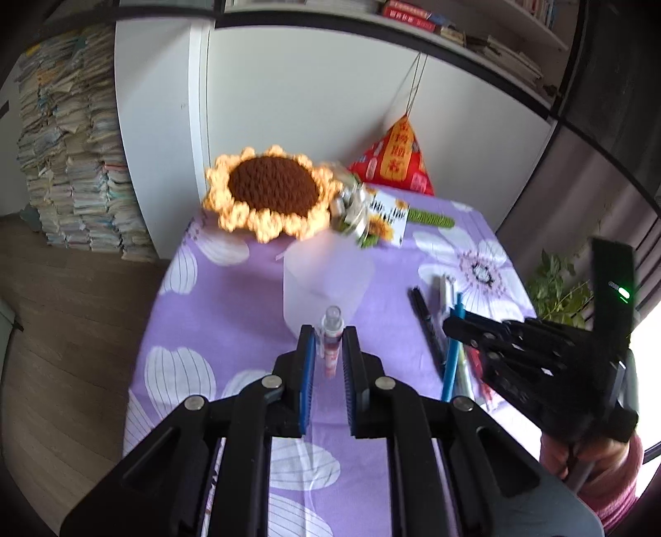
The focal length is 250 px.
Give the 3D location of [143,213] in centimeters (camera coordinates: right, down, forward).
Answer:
(-60.7, -18.2, 63.8)

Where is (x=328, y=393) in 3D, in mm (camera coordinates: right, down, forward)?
(-4, 120, 224)

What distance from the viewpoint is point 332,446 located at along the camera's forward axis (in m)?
0.19

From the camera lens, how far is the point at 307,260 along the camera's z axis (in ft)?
0.68

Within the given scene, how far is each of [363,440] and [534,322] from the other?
0.613ft

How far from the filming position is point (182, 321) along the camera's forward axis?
0.24m

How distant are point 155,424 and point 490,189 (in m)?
1.01

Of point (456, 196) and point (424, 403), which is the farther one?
point (456, 196)

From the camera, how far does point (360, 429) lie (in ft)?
0.21

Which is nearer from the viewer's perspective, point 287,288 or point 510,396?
point 510,396

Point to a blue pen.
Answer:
(451, 359)

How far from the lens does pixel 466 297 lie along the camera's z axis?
341 millimetres

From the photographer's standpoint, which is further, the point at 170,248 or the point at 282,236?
the point at 170,248

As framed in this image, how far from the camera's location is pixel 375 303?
30.6 cm

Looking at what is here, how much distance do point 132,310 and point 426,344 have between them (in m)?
0.96

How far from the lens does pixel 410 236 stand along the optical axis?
0.40 m

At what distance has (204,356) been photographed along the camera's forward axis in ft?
0.73

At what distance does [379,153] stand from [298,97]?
239 mm

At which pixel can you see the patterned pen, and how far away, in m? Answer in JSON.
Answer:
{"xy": [331, 339], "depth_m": 0.126}
